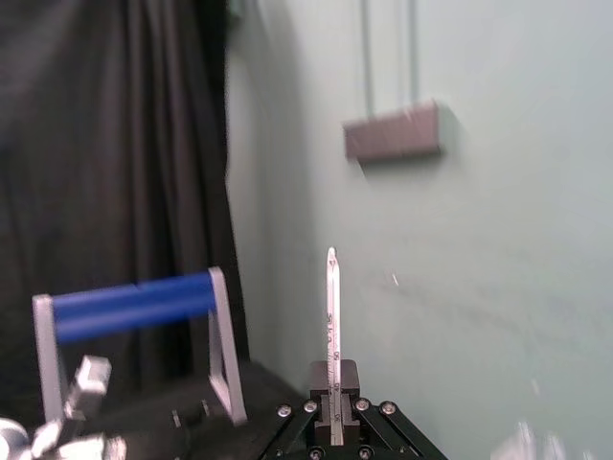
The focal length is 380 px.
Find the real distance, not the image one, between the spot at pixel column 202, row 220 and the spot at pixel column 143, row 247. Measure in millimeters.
235 mm.
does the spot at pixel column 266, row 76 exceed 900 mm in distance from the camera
Yes.
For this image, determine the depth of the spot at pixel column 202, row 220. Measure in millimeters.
1019 mm.
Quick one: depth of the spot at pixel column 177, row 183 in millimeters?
1023 mm.
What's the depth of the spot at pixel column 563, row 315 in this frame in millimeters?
605 mm.
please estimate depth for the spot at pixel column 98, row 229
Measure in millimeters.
1193 mm.
